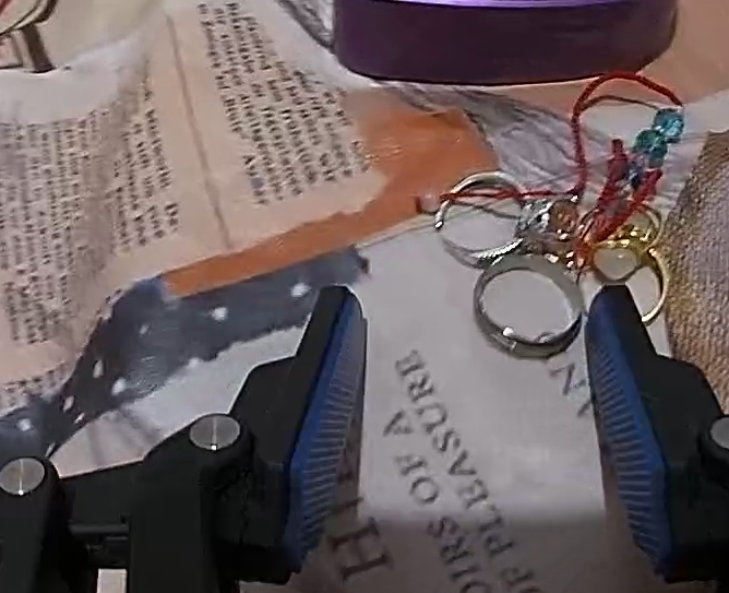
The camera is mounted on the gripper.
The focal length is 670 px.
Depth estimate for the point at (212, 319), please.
Estimated at 132 mm.
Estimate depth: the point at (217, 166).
It's roughly 146 mm from the lens.
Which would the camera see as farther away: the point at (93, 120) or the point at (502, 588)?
Probably the point at (93, 120).
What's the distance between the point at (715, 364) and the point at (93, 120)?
About 166 mm.
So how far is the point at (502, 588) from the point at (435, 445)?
It comes to 29 mm.
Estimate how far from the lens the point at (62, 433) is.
132 mm from the camera.
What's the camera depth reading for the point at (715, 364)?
114 mm, roughly.
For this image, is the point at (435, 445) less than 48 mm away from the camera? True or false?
false
